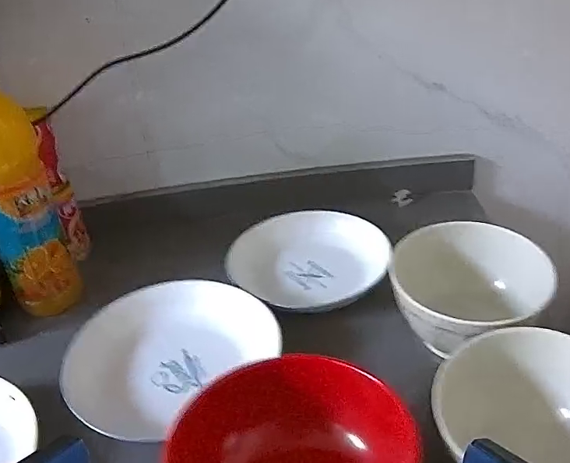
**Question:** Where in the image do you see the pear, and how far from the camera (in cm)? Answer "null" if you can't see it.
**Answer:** null

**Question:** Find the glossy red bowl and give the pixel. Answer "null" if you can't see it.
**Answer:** (293, 457)

